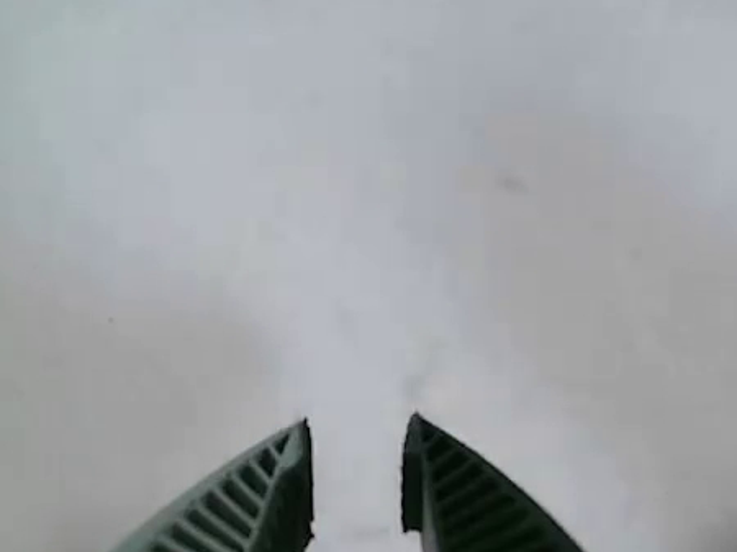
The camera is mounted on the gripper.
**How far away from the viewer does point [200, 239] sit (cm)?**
18.6 centimetres

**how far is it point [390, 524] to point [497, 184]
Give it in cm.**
9.1 centimetres

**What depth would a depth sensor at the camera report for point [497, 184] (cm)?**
19.9 centimetres

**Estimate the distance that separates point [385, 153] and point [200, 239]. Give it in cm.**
5.3 centimetres

